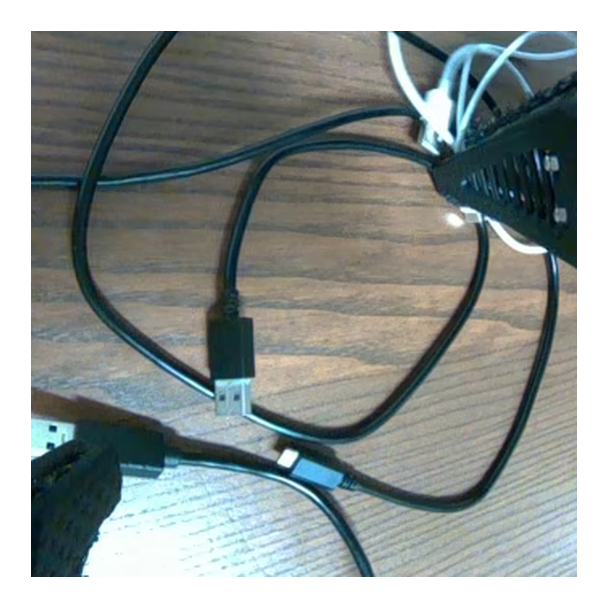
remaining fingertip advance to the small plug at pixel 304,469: 77 mm.
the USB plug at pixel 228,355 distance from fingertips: 100 mm.
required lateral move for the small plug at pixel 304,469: Left.
